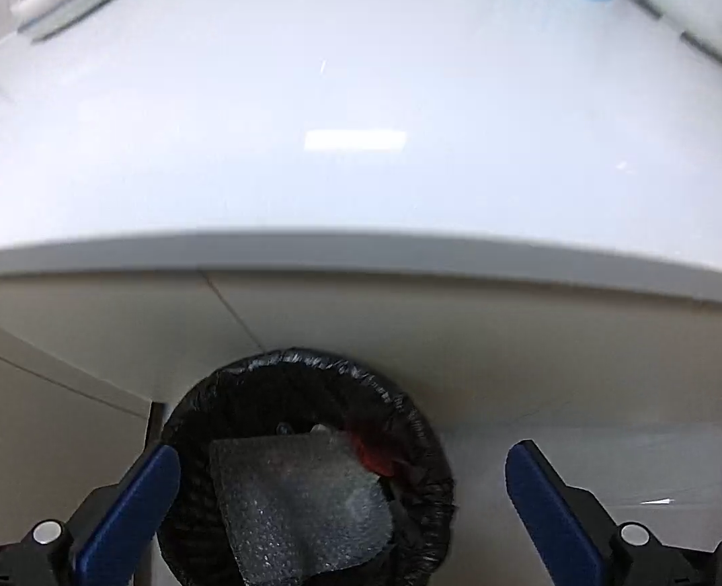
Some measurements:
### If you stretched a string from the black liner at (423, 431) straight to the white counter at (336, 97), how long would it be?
roughly 276 mm

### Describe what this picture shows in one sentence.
A two-fingered gripper with dark blue pads is near the edge of a glossy white surface, with a black-lined bin holding bubble wrap and something red on the floor below.

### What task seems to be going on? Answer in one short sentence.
The gripper may be throwing something away in the bin.

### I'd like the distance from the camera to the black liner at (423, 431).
It's about 347 mm away.

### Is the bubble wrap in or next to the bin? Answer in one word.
In

